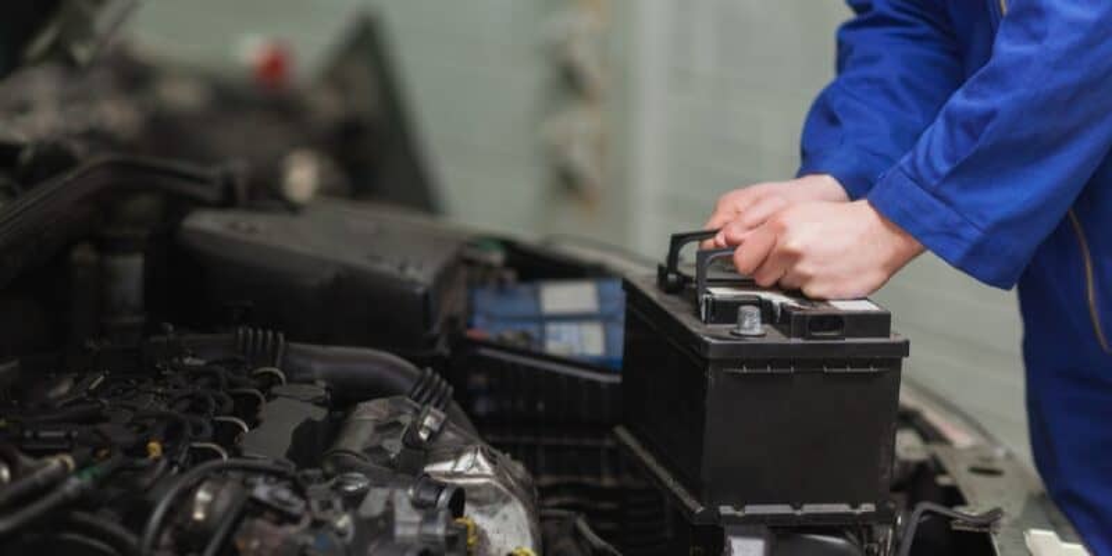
Checking: how far is the battery carry handle at (701, 263) from my camera right now? Tell me briefly. About 1.77 metres.
Checking: how far is the air intake hose from my camera right now? Tell me briefly. About 1.94 metres.
Checking: how far is the car battery at (759, 396) from my camera right now? Tell me briefly. About 1.70 metres.
